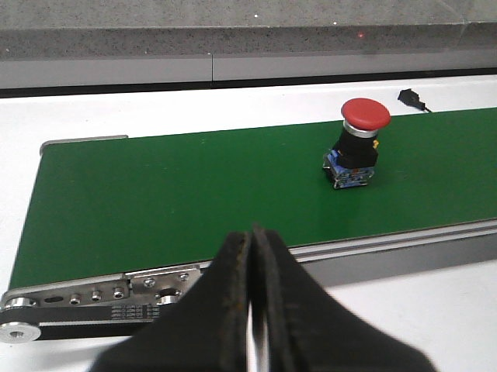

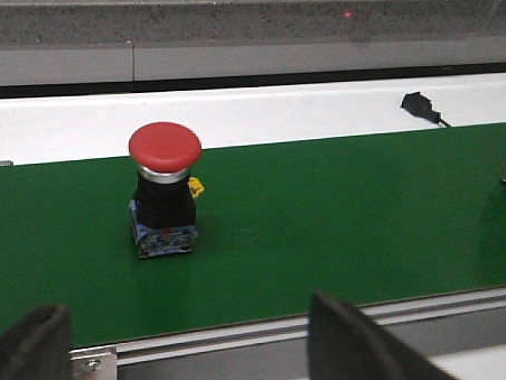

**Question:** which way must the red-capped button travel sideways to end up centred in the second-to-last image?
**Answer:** left

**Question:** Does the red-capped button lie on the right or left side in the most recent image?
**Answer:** left

